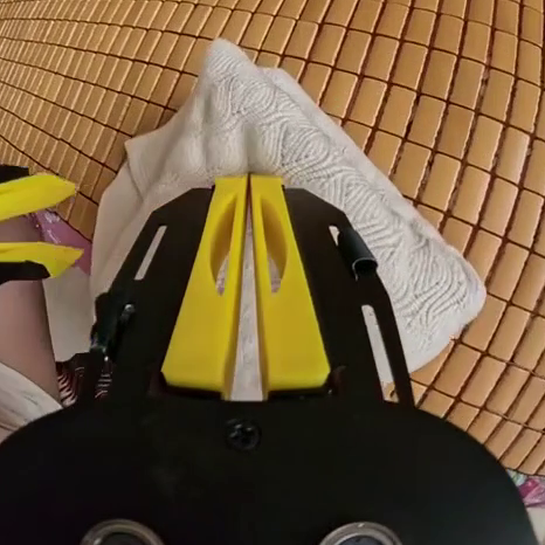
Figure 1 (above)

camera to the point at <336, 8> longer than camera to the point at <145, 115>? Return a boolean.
False
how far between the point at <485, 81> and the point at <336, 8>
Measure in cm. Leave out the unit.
15.5
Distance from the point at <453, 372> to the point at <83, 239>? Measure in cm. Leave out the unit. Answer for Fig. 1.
40.0
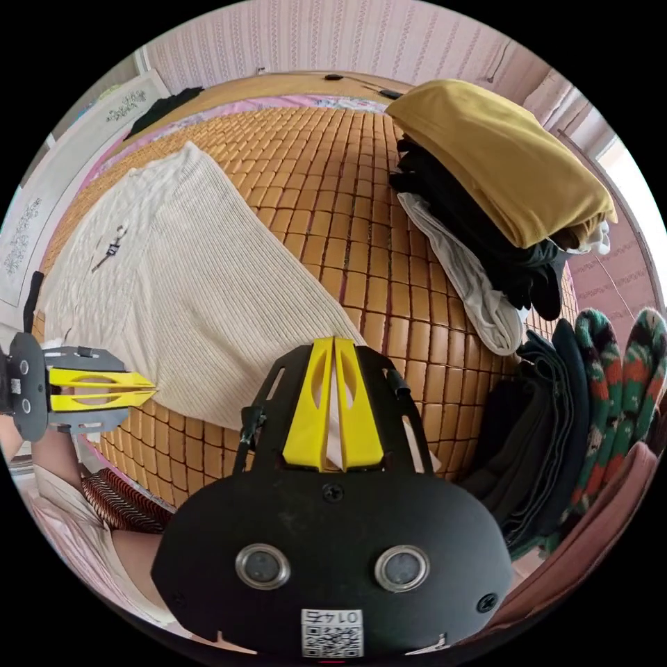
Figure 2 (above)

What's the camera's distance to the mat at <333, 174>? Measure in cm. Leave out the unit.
26.7
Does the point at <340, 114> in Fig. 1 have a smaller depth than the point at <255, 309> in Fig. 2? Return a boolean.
False
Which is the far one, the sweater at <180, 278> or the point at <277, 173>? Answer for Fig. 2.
point at <277, 173>
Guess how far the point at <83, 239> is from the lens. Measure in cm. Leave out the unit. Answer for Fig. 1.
35.3
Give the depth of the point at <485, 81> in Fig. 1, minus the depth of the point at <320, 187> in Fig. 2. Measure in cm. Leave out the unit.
-4.7
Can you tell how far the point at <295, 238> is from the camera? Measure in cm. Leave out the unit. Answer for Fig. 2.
24.1
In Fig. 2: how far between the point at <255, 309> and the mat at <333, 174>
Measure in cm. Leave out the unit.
27.2
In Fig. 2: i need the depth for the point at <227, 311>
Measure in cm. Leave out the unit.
21.1
